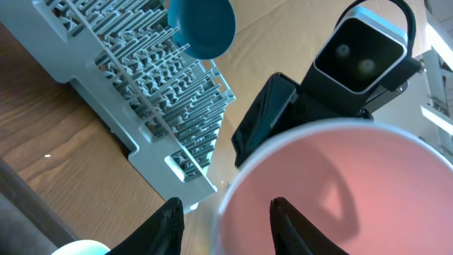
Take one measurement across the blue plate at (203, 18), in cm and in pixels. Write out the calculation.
True size ≈ 16.0 cm
Edges: (180, 29), (235, 29)
Size in the image = 235 - 180 = 55 px
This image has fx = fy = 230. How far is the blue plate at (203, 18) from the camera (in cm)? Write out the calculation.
Depth = focal length × true size / size in the image = 230 × 16.0 / 55 = 66.9 cm
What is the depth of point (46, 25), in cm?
31.1
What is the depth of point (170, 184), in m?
0.422
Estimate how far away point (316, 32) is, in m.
0.820
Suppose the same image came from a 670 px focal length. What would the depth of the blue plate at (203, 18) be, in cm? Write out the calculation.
Depth = focal length × true size / size in the image = 670 × 16.0 / 55 = 194.9 cm
